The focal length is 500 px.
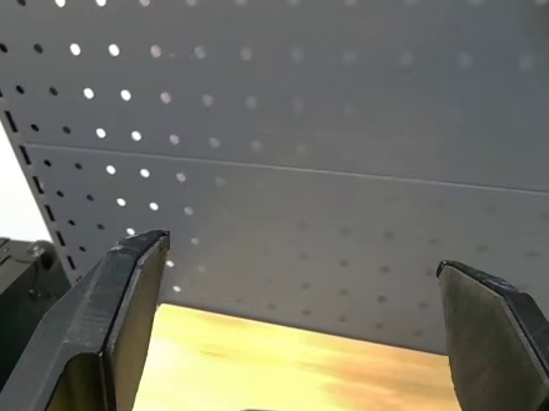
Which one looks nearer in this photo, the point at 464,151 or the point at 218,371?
the point at 464,151

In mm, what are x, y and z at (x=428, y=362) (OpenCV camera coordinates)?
(91, 94, 286)

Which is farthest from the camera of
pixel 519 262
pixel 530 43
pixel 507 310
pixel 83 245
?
pixel 83 245

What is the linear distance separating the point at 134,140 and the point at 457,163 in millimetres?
170

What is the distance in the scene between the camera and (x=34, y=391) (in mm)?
69

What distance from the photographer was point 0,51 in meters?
0.272

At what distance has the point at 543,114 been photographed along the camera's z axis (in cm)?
20.5

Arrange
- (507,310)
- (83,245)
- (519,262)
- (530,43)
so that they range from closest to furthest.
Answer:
(507,310), (530,43), (519,262), (83,245)

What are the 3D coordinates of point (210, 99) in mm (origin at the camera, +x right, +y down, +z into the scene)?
(-32, -52, 248)

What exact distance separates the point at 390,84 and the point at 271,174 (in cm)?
7.8

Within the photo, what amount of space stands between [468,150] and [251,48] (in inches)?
4.24

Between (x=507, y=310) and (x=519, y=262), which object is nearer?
(x=507, y=310)

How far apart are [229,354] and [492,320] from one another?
24.0 centimetres

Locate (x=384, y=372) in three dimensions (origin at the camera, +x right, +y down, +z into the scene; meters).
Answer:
(0.064, 0.099, 0.284)

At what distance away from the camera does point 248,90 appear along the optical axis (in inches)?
9.43

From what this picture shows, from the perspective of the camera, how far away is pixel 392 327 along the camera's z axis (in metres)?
0.301

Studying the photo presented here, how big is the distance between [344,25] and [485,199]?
104 millimetres

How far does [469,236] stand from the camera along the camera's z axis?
248mm

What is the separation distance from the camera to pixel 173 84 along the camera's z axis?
250 mm

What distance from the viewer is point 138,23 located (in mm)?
237

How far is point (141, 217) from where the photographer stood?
31.2cm

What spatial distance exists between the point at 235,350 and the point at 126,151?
0.141 metres

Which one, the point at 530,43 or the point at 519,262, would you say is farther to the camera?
the point at 519,262
